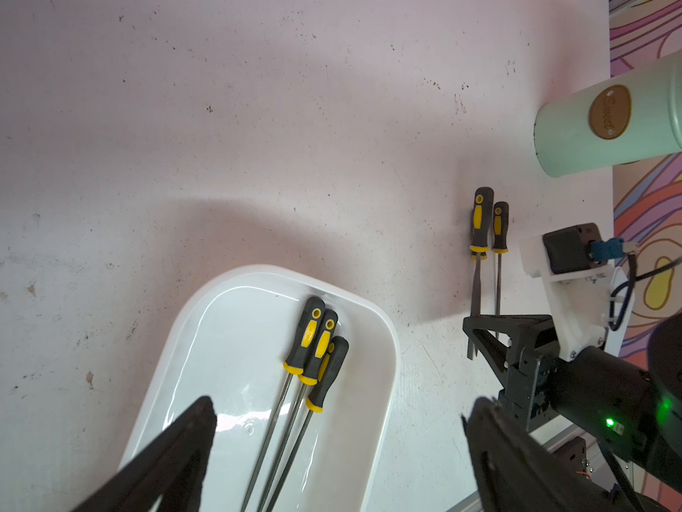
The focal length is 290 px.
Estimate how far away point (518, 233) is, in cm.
40.1
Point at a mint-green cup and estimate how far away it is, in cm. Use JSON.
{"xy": [621, 116], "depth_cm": 33.4}
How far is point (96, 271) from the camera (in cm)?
18.9
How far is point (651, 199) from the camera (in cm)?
54.1
